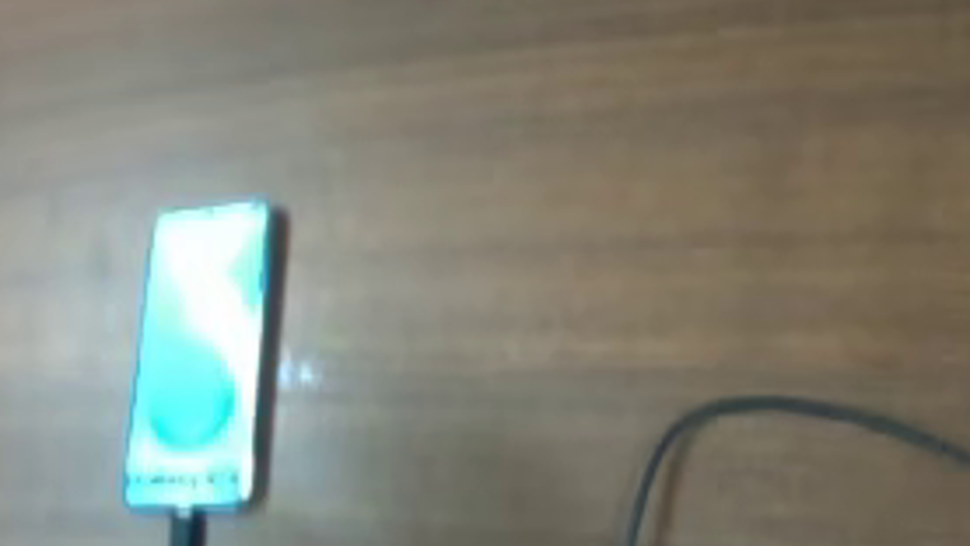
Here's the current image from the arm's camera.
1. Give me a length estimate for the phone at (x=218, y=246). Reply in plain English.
Best guess, 5.8 in.
